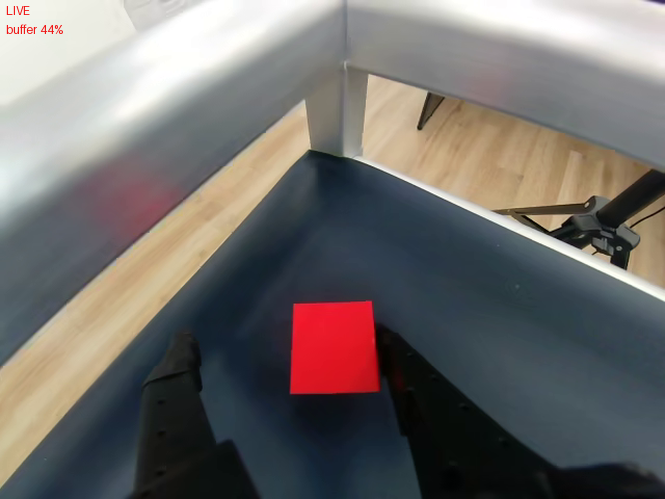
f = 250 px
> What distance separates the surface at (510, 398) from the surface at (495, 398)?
0.8 centimetres
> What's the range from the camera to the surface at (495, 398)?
12.9 centimetres
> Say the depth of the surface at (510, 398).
12.9 centimetres
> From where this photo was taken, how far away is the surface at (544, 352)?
13.6 centimetres
